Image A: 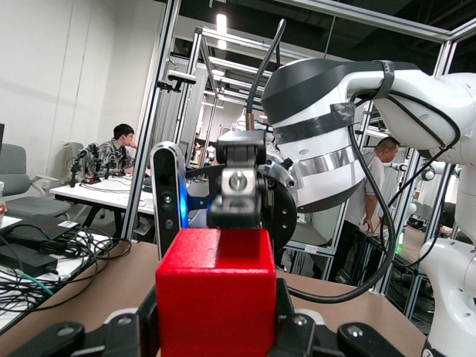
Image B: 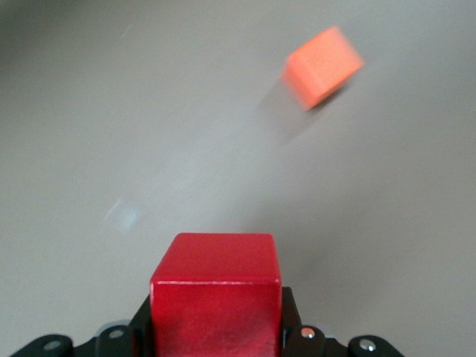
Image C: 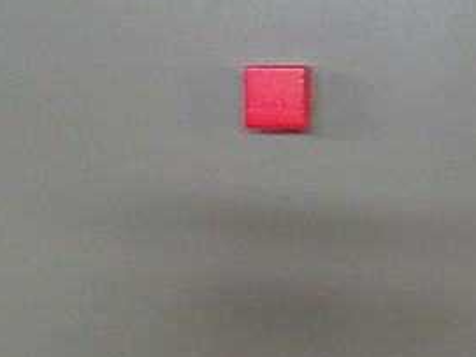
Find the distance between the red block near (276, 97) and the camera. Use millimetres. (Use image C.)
The camera is 536 mm from the red block near (276, 97).
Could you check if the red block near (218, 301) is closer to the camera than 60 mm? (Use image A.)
No.
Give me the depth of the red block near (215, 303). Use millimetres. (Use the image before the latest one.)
Around 120 mm.
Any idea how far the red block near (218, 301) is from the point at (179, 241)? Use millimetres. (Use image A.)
Best guess: 40 mm.
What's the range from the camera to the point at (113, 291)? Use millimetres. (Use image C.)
642 mm or so.
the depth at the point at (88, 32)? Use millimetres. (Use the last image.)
Somewhere near 602 mm.
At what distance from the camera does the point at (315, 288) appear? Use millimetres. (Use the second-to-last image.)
339 mm or so.
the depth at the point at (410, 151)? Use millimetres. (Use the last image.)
Estimated at 572 mm.
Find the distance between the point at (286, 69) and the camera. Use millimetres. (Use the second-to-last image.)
Looks like 334 mm.
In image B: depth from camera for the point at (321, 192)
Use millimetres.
About 347 mm from the camera.
